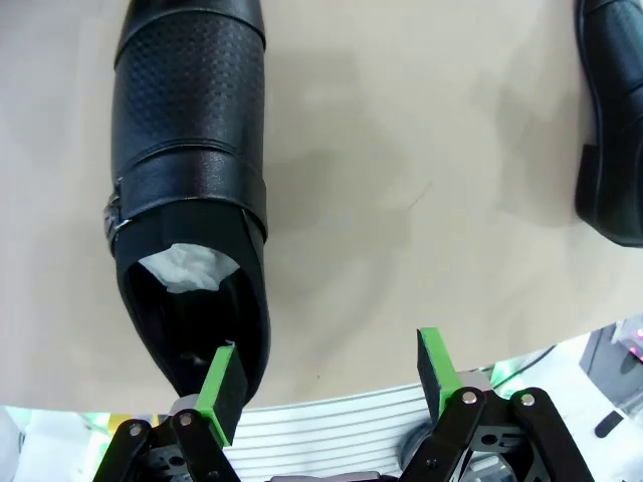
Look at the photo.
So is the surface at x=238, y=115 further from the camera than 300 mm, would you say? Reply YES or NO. NO
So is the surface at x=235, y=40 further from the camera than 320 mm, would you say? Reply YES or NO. NO
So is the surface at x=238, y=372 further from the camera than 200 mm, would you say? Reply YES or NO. NO
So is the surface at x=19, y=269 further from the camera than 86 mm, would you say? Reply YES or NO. YES
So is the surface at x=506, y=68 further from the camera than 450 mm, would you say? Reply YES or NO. NO
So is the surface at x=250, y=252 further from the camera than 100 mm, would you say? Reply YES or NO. YES
